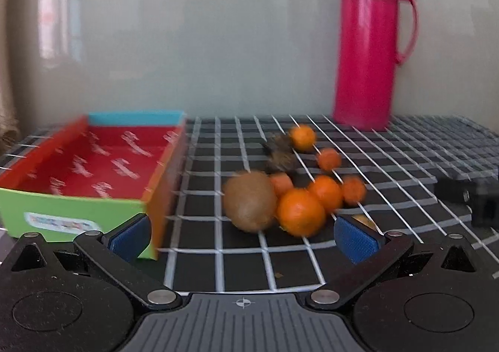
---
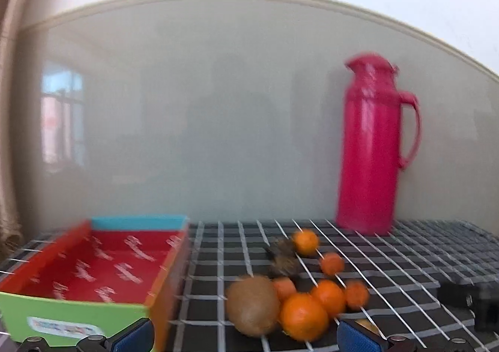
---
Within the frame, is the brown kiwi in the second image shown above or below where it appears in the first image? below
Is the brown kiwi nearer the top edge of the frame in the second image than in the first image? no
